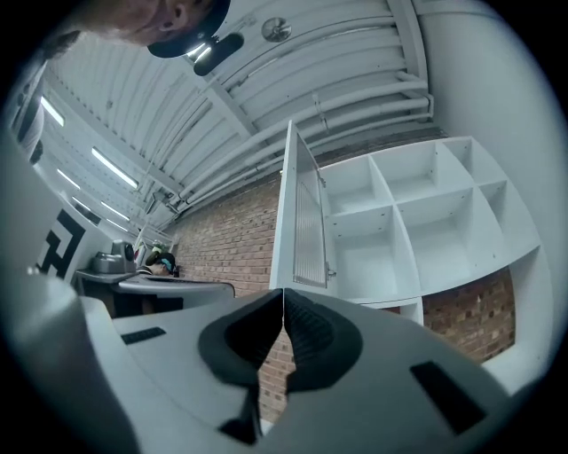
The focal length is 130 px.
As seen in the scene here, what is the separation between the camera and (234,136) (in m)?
1.385

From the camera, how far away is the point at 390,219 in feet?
1.469

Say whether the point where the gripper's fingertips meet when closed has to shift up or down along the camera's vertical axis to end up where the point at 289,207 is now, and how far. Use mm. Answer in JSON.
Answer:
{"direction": "up", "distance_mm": 91}

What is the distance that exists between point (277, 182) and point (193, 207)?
1.995 meters

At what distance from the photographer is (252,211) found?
1272 millimetres

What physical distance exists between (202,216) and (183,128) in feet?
4.174

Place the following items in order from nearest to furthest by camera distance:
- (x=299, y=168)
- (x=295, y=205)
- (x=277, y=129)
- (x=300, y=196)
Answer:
(x=295, y=205)
(x=300, y=196)
(x=299, y=168)
(x=277, y=129)

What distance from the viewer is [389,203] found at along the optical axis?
395 mm

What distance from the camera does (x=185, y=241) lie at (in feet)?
6.049

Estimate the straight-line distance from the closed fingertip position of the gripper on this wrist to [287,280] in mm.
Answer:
107

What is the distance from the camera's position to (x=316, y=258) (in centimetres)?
33.9

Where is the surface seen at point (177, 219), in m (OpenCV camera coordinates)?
(-2.439, -0.146, 2.633)

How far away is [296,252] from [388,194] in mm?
425

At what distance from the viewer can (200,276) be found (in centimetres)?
124.0

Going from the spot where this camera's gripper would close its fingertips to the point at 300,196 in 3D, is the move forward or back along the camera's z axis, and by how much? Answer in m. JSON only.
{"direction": "forward", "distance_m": 0.223}

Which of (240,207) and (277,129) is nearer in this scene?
(277,129)

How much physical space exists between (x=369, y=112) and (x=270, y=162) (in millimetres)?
989

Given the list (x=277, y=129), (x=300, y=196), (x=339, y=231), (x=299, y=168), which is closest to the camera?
(x=300, y=196)

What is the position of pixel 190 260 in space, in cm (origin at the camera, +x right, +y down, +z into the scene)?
(-118.6, 44.4, 150.0)

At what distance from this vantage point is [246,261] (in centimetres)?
101.5

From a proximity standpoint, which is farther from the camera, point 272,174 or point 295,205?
point 272,174

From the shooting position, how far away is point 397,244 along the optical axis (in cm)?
40.2

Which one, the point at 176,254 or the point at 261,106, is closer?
the point at 261,106

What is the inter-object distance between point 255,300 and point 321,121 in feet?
4.107

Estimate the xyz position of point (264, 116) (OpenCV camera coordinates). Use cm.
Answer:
(-19.6, -115.1, 117.7)

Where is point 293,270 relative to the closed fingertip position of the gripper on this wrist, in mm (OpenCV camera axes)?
(26, 25, 122)

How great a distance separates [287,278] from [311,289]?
10.4cm
